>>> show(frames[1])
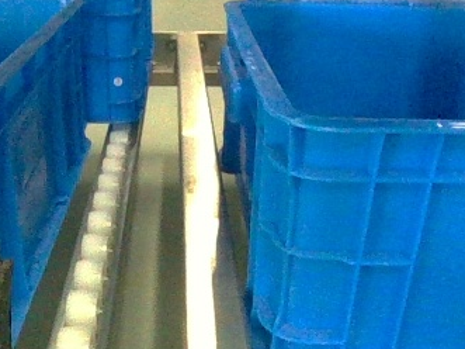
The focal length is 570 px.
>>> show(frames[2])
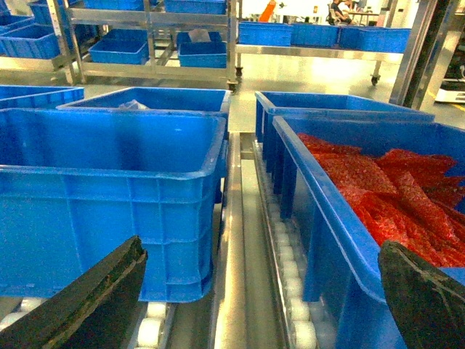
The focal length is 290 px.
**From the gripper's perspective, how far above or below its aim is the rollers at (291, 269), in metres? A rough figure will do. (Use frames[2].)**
0.25 m down in the tool frame.

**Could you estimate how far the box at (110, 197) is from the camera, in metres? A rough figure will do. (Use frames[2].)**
Close to 0.28 m.

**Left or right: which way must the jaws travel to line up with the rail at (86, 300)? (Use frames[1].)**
The answer is left.

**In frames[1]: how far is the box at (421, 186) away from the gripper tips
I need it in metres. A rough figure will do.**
Approximately 0.21 m.

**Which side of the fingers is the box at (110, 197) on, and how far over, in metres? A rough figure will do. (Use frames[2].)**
0.14 m to the left, approximately.

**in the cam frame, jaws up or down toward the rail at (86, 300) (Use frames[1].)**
Down, as the camera sees it.

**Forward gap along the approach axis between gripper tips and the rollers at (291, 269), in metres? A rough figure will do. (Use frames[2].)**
About 0.22 m along the axis.

